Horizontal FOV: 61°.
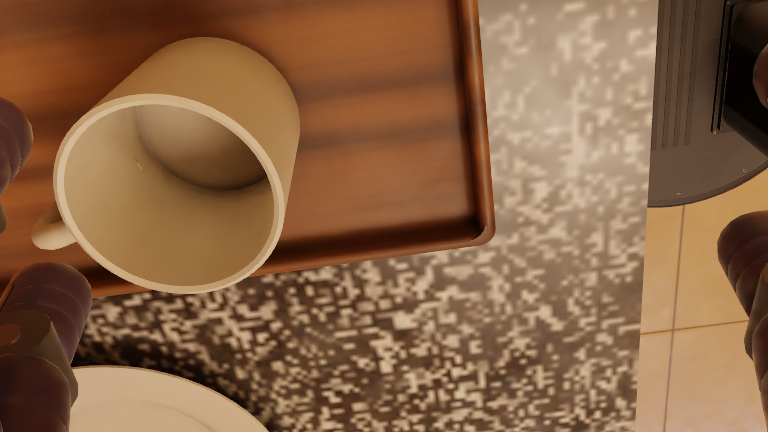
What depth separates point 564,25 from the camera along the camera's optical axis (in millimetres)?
326

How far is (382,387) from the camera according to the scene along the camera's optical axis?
1.463 feet

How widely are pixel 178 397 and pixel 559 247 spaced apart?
0.851 ft

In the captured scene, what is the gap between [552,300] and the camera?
0.411 meters

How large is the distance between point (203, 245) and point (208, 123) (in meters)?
0.066

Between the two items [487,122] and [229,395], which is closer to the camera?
[487,122]

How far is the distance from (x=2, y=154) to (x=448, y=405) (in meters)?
0.375

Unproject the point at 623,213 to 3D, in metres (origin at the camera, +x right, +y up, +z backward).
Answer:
(0.139, 0.001, -0.380)

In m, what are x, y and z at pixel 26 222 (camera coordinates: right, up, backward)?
(-0.200, -0.004, -0.368)

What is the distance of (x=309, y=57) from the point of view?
32.4 centimetres

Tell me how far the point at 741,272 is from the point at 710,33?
48.07 inches

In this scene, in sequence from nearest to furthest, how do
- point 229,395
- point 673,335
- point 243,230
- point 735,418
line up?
point 243,230 → point 229,395 → point 673,335 → point 735,418

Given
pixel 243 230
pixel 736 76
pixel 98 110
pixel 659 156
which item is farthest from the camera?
pixel 659 156

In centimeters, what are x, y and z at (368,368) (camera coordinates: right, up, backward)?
(-1.0, -10.1, -43.7)

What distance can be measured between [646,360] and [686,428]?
0.343m

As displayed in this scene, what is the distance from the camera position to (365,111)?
0.338 metres

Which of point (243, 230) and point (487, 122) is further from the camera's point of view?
point (487, 122)

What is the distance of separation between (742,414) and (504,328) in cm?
202.2

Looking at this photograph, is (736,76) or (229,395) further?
(736,76)

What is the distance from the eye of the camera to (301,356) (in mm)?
431

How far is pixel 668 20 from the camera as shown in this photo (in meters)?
1.188

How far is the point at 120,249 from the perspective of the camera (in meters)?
0.284

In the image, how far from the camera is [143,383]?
418mm
